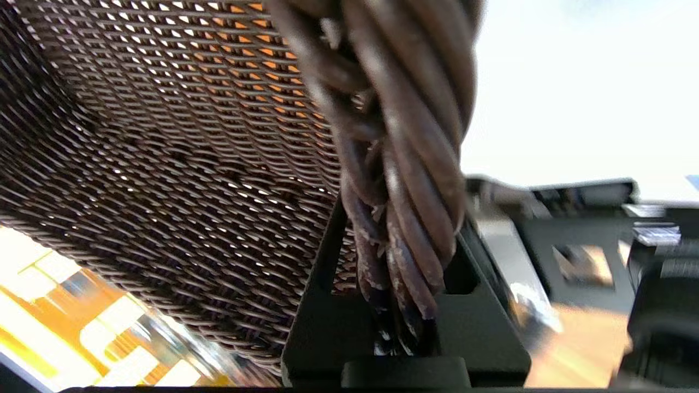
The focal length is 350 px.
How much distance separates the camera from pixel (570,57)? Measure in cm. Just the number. 30.1
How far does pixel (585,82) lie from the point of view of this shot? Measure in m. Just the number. 0.306
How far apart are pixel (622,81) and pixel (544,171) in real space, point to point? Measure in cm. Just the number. 11.1
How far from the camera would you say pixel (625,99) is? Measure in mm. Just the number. 296
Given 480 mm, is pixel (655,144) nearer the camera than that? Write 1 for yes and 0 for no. 1
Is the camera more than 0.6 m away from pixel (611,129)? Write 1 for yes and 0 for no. 0
